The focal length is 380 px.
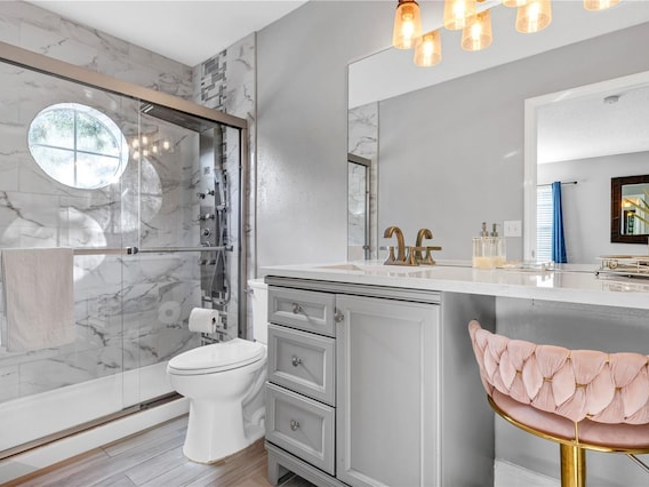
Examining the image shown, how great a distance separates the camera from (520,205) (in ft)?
4.73

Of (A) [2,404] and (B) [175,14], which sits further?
(B) [175,14]

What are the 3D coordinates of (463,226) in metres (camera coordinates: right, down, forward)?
(0.60, -0.07, 1.62)

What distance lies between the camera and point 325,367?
1.39m

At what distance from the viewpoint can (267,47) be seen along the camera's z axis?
8.42 feet

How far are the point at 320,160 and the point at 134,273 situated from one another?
1420 mm

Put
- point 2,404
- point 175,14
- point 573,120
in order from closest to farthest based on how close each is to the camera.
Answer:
point 573,120 → point 2,404 → point 175,14

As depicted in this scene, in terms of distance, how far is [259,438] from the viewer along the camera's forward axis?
203 cm

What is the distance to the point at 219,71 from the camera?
2.94m

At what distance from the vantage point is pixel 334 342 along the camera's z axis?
1367 millimetres

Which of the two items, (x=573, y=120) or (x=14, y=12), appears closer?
(x=573, y=120)

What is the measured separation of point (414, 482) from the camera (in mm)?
1167

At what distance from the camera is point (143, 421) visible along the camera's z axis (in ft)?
7.07

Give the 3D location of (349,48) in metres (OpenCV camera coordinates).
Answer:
(0.14, -1.08, 2.09)

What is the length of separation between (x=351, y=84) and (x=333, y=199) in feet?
2.09

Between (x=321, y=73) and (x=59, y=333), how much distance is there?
6.49ft

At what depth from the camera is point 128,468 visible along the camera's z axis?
1.78 m

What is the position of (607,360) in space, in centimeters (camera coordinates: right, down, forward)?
(57, 24, 75)

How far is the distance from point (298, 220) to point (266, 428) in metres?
1.20

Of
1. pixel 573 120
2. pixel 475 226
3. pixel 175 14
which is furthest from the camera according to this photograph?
pixel 175 14

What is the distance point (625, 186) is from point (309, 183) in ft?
5.08

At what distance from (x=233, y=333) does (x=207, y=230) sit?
0.74 meters

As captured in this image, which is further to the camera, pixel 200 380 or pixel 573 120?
pixel 200 380
